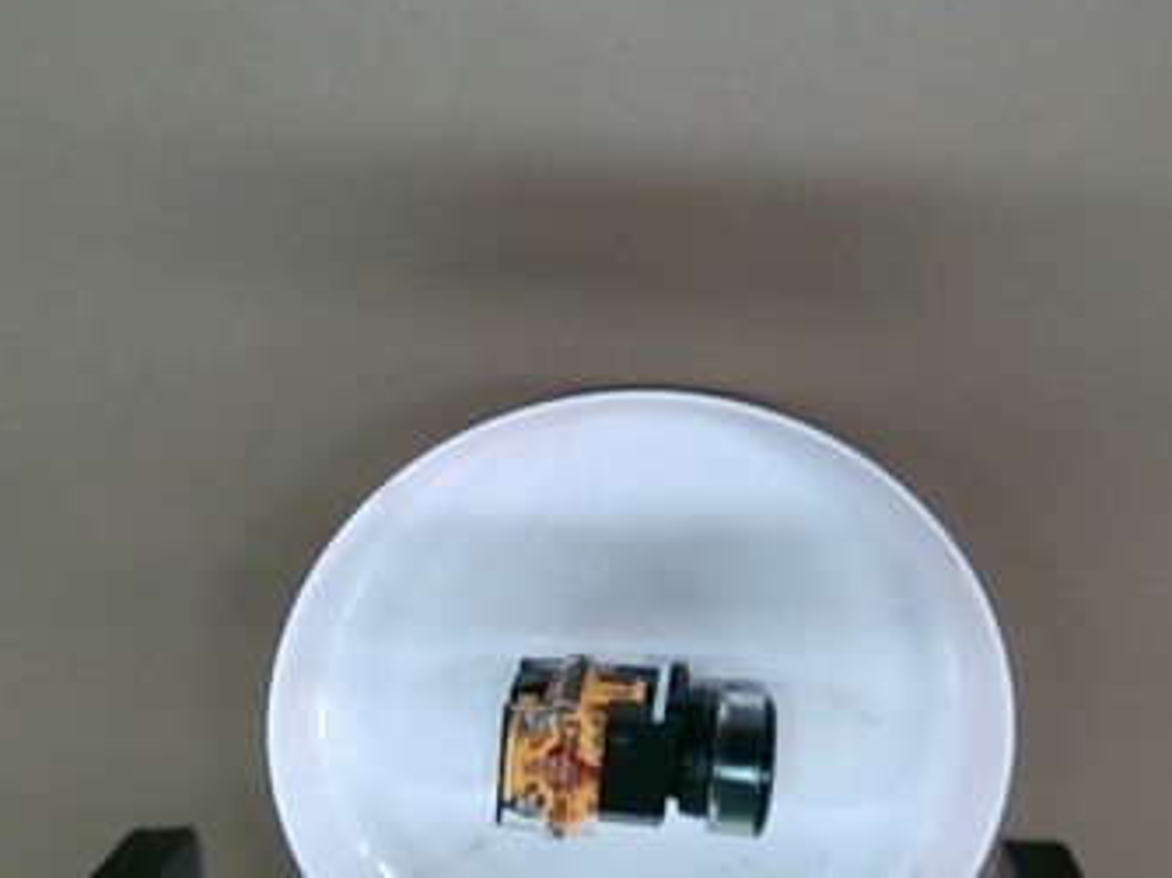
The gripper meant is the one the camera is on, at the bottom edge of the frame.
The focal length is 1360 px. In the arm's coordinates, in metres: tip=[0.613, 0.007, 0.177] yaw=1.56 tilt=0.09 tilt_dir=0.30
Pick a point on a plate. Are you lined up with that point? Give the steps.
Plate: at (648, 529)
Spot straight below the gripper: (629, 476)
Gap right in the picture ≈ 0.004 m
Gap up in the picture ≈ -0.015 m
Picture right, in the arm's axes = (cos(yaw), sin(yaw)) = (cos(1.56), sin(1.56)) = (0.011, 1.000)
Picture up, in the arm's axes = (-sin(yaw), cos(yaw)) = (-1.000, 0.011)
Move = gap right × picture right + gap up × picture up = 0.004 × (0.011, 1.000) + (-0.015) × (-1.000, 0.011) = (0.015, 0.004) m
New position = tip + move = (0.613, 0.007) + (0.015, 0.004) = (0.628, 0.011) m
Distance to move = √(0.015² + 0.004²) = 0.016 m
Lined up (within 0.02 m)? 0.016 < 0.02, so yes
